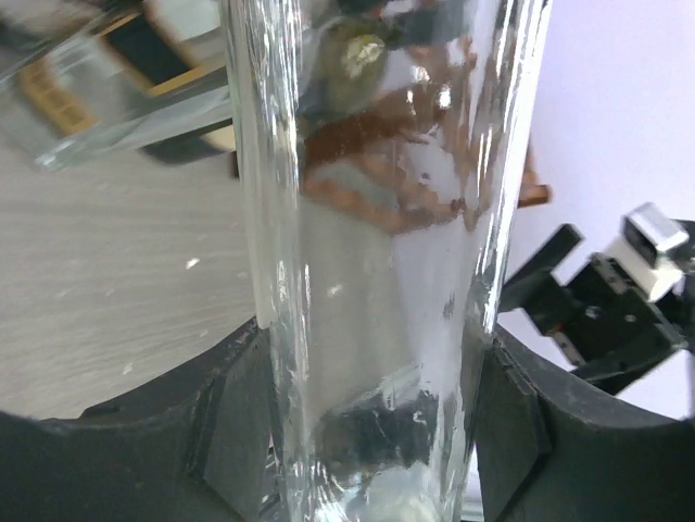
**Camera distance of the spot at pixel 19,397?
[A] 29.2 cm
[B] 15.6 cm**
[A]

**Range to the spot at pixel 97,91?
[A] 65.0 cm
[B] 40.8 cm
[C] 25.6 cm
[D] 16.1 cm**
[C]

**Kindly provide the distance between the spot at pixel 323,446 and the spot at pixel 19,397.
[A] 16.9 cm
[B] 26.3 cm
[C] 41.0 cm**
[B]

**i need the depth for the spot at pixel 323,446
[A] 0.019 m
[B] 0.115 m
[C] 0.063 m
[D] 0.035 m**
[B]

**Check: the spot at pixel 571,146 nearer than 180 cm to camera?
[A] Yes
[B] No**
[A]

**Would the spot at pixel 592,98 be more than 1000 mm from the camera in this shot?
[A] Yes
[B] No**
[B]

